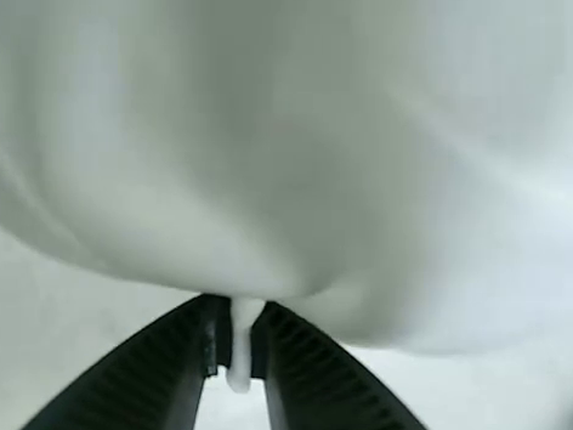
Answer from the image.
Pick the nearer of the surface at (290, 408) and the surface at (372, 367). The surface at (290, 408)
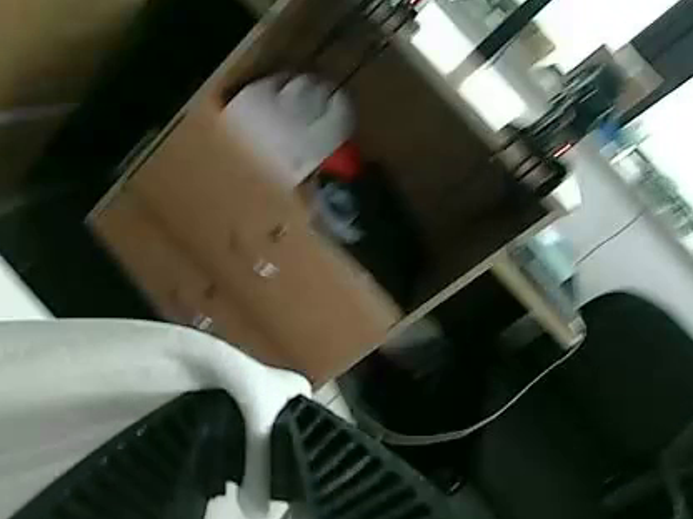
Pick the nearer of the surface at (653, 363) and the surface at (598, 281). The surface at (653, 363)
